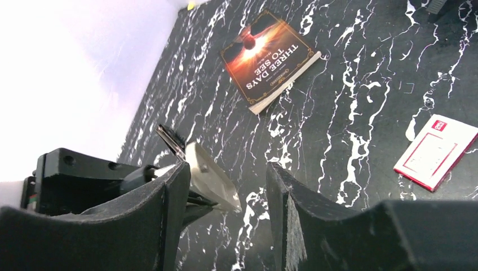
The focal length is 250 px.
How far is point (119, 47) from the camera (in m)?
0.771
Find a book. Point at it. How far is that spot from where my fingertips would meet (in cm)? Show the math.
Where the fingertips would meet: pixel (226, 167), depth: about 14.9 cm
Book: pixel (268, 56), depth: about 45.1 cm
Ahead = object depth - fingertip depth = 45.1 - 14.9 = 30.2 cm
Right of the fingertips: about 6.1 cm
Down from the fingertips: about -16.8 cm
Straight-line distance = sqrt(ahead^2 + right^2 + down^2) = sqrt(30.2^2 + 6.1^2 + (-16.8)^2) = 35.1 cm
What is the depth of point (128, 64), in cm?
79.8
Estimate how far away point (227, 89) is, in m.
0.515
